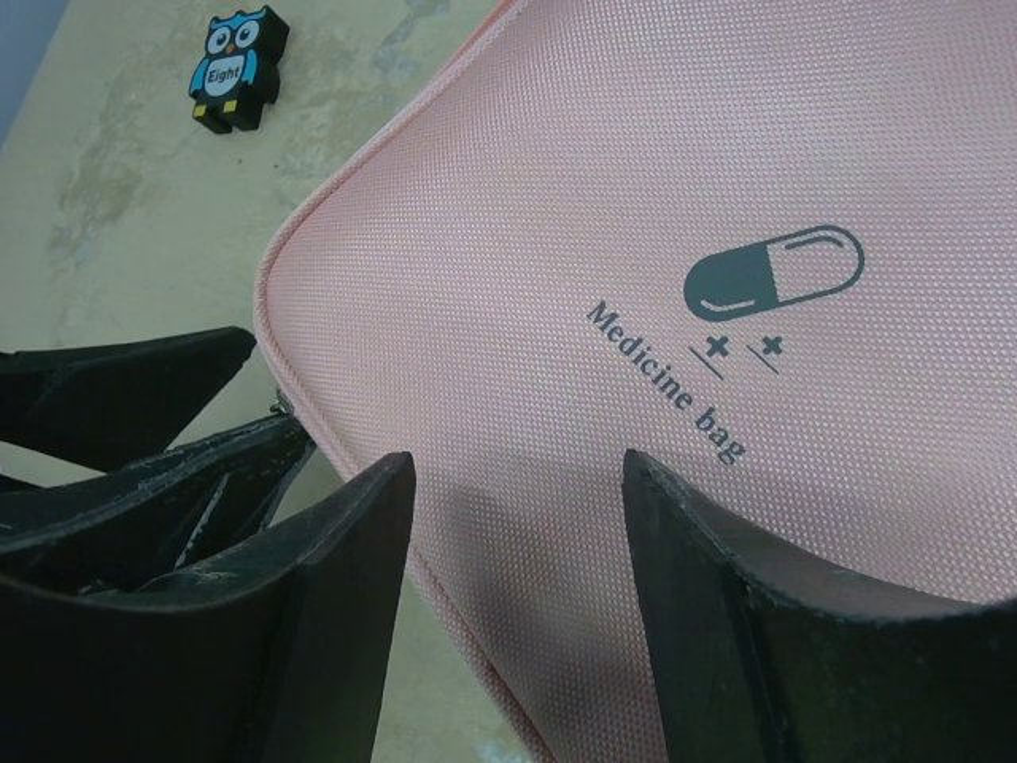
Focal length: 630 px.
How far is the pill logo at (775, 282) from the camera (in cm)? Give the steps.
True size ≈ 1.6 cm
Opposite edges: (765, 241), (781, 306)
Size in pixels = sqrt((781 - 765)^2 + (306 - 241)^2) = 67 px
Distance from the camera = focal length * true size / size in pixels = 630 * 1.6 / 67 = 15.0 cm
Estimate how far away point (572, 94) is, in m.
0.172
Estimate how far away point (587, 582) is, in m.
0.145
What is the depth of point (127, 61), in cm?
43.4
